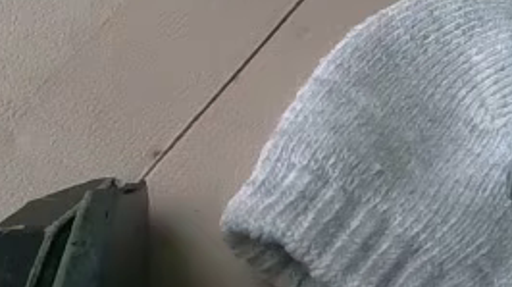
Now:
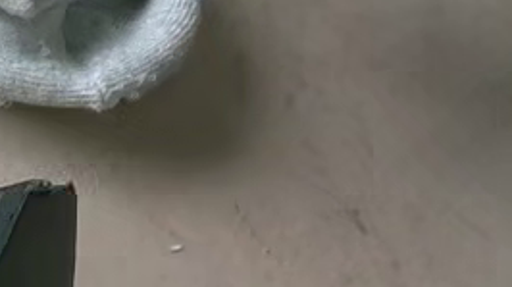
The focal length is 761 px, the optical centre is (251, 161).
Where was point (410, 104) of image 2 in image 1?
out of view
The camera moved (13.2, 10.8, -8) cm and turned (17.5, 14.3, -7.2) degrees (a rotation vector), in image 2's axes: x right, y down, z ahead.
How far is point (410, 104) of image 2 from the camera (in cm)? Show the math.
Same point in image 1: out of view, so can't triangulate
Estimated depth ≈ 26.6 cm
